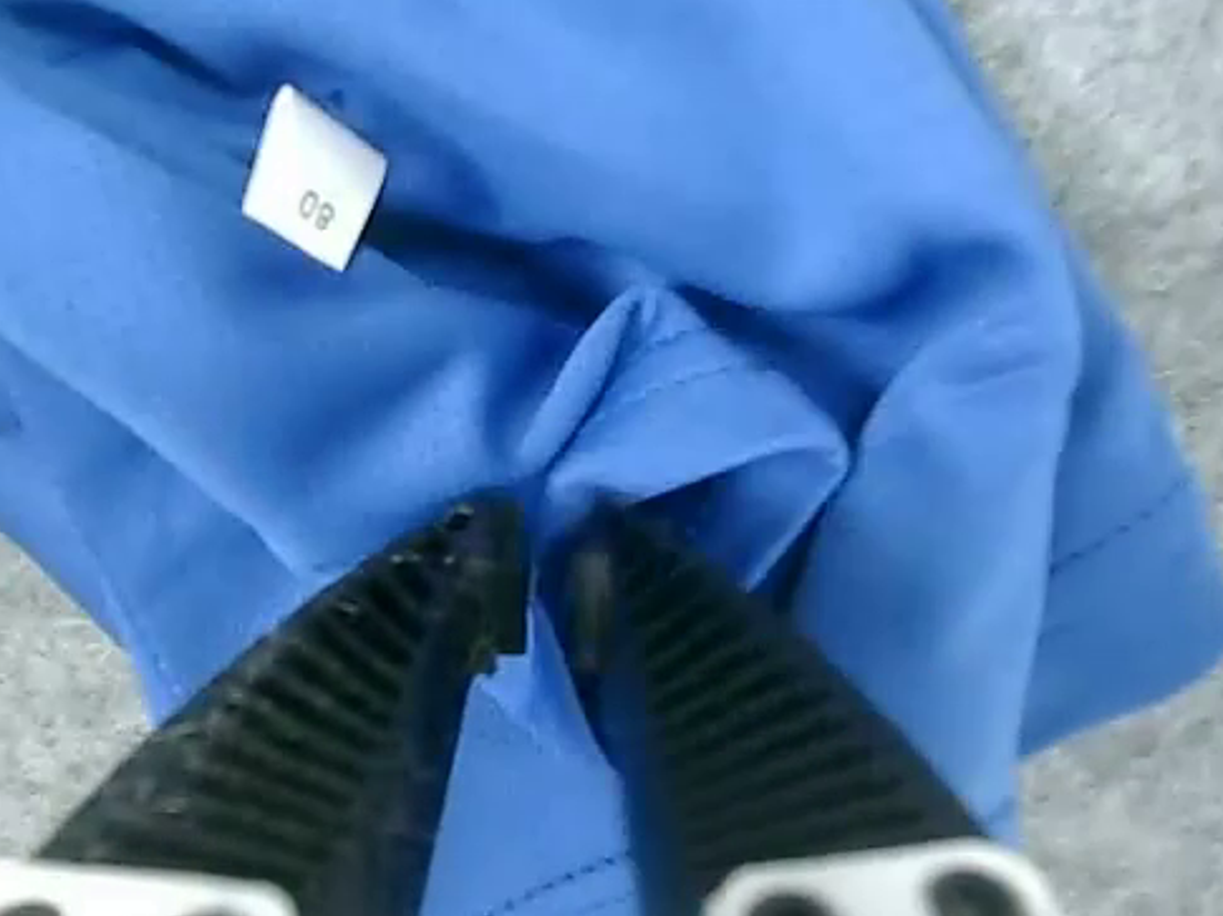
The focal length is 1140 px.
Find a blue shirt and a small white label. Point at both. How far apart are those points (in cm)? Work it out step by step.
Blue shirt: pixel (631, 117), depth ≈ 11.9 cm
Small white label: pixel (311, 177), depth ≈ 11.7 cm
Difference in the image plane ≈ 3.3 cm
Depth difference = 11.9 − 11.7 = 0.2 cm
Distance = √(difference in the image plane² + depth difference²) = √(3.3² + 0.2²) = 3.3 cm
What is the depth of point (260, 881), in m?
0.080
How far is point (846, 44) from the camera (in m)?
0.116
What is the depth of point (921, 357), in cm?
12.7
